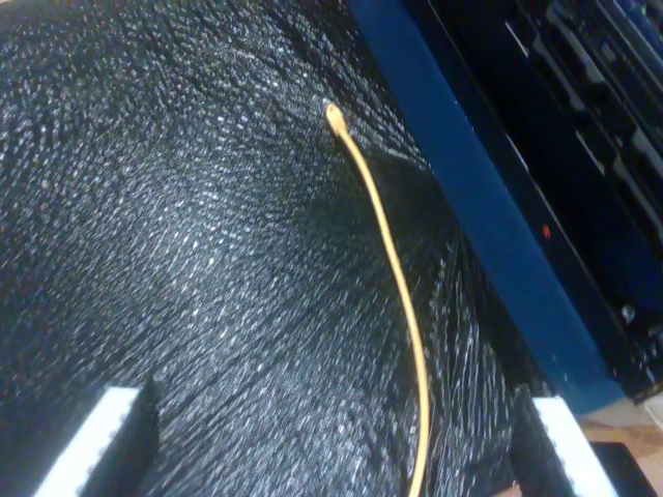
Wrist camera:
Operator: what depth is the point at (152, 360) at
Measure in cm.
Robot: 46.3 centimeters.
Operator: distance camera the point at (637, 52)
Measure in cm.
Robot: 38.2 centimeters.
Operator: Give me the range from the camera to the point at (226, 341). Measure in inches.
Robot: 18.6 inches.
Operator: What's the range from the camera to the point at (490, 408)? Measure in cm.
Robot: 46.2 centimeters.
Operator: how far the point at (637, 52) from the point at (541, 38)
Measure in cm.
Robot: 9.3 centimeters.
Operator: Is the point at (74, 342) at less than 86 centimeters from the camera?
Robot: Yes.
